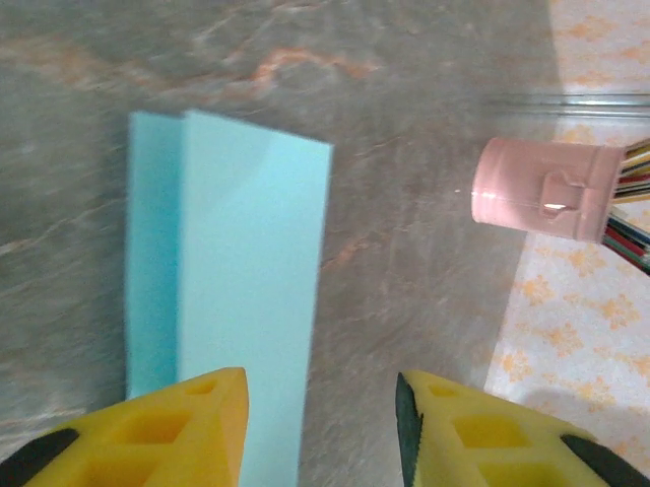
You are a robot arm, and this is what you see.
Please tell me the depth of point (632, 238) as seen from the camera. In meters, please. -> 0.329 m
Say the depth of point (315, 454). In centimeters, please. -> 26.4 cm
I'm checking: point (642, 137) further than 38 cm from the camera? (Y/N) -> Y
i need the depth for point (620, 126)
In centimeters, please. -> 67.7 cm
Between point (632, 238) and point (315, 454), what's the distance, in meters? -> 0.306 m
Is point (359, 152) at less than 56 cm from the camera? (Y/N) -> Y
